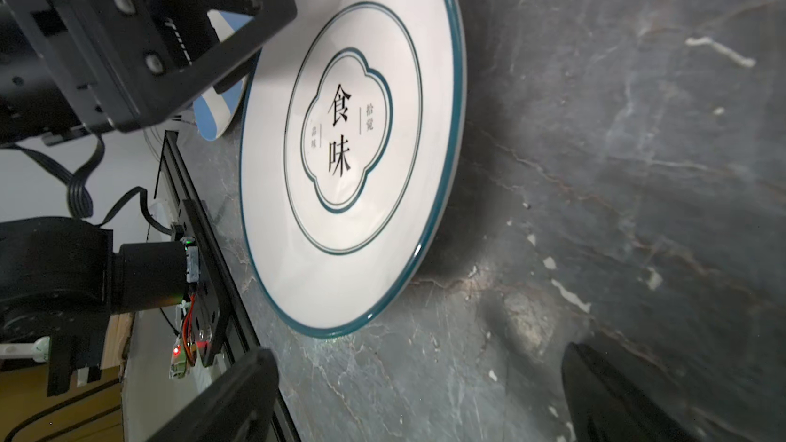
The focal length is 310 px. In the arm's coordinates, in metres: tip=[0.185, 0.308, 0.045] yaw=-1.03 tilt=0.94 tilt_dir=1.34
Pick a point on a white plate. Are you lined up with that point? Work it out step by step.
White plate: at (351, 132)
Going straight down, the gripper lands at: (479, 331)
Gap right in the picture ≈ -0.071 m
Gap up in the picture ≈ 0.085 m
Picture right, in the arm's axes = (cos(yaw), sin(yaw)) = (cos(-1.03), sin(-1.03)) = (0.515, -0.857)
Picture up, in the arm's axes = (-sin(yaw), cos(yaw)) = (0.857, 0.515)
Move = gap right * picture right + gap up * picture up = -0.071 * (0.515, -0.857) + 0.085 * (0.857, 0.515) = (0.036, 0.105) m
Target = tip + move = (0.185, 0.308) + (0.036, 0.105) = (0.221, 0.413) m
Length of the move = sqrt(0.036^2 + 0.105^2) = 0.111 m
Lined up (within 0.02 m)? 0.111 >= 0.02, so no
